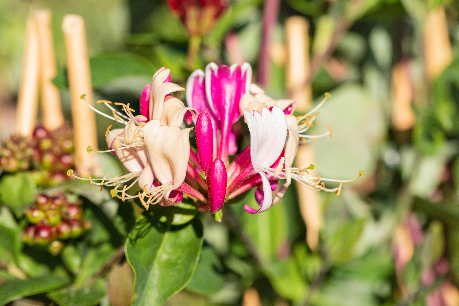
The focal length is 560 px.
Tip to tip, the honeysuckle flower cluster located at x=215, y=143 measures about 8 centimetres.
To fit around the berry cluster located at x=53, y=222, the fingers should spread 2 centimetres.
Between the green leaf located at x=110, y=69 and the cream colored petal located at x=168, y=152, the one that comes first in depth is the cream colored petal.
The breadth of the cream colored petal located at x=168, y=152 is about 1 centimetre.
